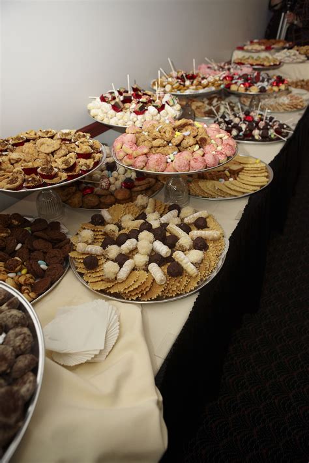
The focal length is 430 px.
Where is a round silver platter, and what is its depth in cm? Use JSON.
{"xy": [159, 299], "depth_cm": 95.6}
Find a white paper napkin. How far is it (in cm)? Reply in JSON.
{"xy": [82, 333], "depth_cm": 84.7}
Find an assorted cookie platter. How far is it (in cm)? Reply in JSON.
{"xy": [148, 251], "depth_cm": 102.6}
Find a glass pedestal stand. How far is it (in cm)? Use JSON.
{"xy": [49, 205], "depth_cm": 124.4}
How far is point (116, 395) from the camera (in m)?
0.783
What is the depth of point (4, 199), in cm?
134.2
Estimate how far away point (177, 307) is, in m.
0.966
